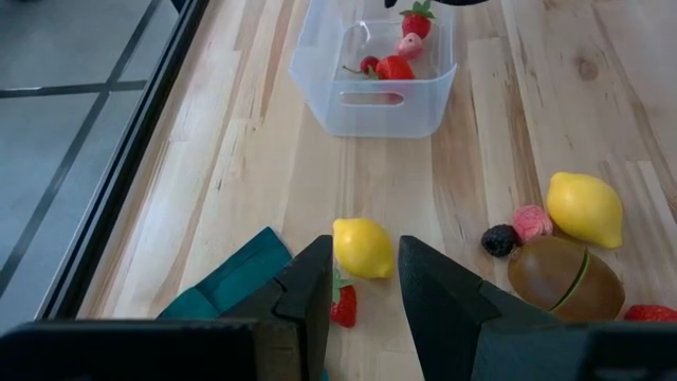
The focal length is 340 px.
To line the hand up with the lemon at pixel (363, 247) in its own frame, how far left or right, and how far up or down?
right: 0.6 centimetres; down: 7.2 centimetres
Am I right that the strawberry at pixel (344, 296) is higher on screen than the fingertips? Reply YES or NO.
NO
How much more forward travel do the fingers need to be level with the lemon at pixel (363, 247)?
13.4 centimetres
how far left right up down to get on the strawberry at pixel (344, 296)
left: 0.8 centimetres; down: 10.8 centimetres
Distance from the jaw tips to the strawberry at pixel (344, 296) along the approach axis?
12.3 centimetres
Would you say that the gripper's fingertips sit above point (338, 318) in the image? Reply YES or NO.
YES
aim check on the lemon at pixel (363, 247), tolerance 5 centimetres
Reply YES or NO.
NO
